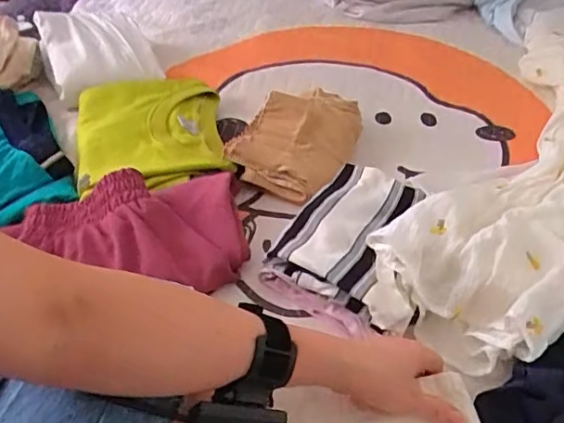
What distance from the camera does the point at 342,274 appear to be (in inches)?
19.54

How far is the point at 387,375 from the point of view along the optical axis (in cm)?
42.1

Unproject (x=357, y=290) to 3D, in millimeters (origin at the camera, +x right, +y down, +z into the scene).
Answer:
(71, 75, 483)

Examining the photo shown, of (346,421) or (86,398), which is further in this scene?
(346,421)

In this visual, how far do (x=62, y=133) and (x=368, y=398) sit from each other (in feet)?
2.056

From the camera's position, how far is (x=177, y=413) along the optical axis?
37.9 centimetres

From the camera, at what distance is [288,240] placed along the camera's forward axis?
0.536m

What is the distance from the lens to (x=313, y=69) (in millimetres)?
921

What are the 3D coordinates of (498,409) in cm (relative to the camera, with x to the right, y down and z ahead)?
(18.3, 16.7, 43.1)

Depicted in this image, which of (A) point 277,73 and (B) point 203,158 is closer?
(B) point 203,158

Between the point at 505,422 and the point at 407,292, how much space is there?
0.139 meters

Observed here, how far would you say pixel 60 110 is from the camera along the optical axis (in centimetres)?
81.9

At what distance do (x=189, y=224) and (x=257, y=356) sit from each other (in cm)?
21.7

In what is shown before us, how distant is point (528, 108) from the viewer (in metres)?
0.900

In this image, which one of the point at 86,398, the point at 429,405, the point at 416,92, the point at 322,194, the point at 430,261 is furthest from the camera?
the point at 416,92

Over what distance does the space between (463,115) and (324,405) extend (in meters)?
0.523

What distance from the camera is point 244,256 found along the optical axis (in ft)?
1.856

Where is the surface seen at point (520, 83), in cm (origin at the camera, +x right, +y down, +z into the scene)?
(40.7, -21.9, 87.1)

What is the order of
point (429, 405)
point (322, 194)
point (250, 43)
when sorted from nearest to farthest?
1. point (429, 405)
2. point (322, 194)
3. point (250, 43)

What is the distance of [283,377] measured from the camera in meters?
0.389

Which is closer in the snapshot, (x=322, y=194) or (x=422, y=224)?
(x=422, y=224)

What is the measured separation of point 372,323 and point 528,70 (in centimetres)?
59.0

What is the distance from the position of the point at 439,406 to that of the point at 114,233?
1.173ft
